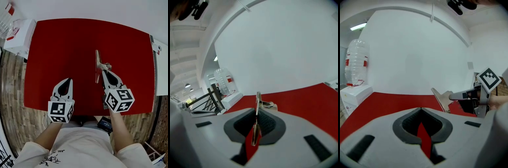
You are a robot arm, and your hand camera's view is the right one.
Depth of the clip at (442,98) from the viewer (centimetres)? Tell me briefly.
The camera is 21.4 cm from the clip at (442,98).
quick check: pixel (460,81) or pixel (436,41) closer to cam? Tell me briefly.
Pixel (436,41), I think.
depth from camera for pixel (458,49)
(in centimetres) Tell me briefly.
85.3 cm, roughly.
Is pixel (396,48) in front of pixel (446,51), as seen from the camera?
Yes.
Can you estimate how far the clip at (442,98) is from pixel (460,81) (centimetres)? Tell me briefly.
Roughly 121.7 cm.
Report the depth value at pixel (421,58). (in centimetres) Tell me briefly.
I'd estimate 61.0 cm.
